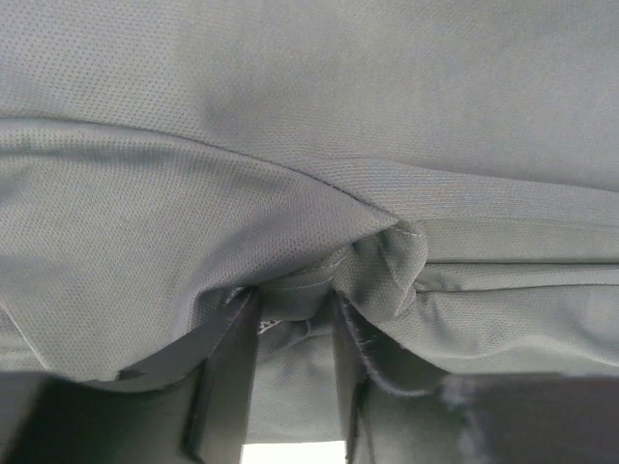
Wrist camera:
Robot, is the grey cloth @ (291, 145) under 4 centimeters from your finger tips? no
